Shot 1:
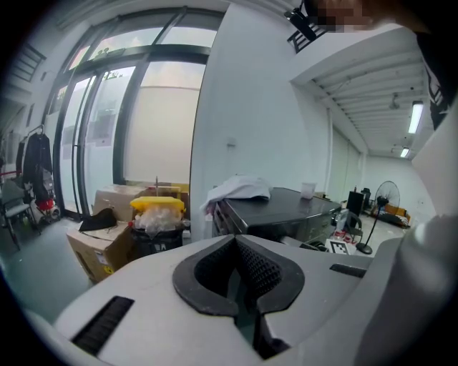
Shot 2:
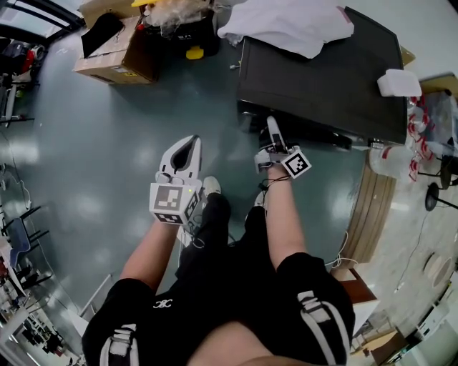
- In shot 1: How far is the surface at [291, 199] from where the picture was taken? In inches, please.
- approximately 19.7 in
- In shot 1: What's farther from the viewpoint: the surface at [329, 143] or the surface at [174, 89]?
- the surface at [329, 143]
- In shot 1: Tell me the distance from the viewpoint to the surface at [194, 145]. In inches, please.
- approximately 38.1 in
